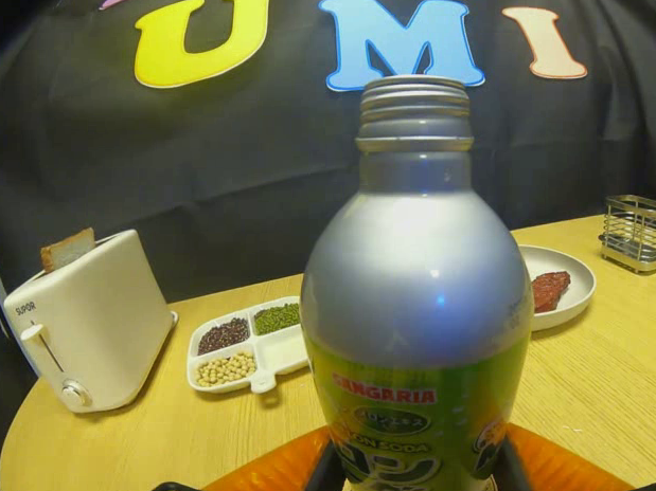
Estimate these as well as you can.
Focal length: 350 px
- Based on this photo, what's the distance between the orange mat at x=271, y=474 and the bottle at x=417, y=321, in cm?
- 8.4 centimeters
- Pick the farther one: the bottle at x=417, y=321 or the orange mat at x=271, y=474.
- the orange mat
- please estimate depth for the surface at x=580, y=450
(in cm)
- 12.9 centimeters
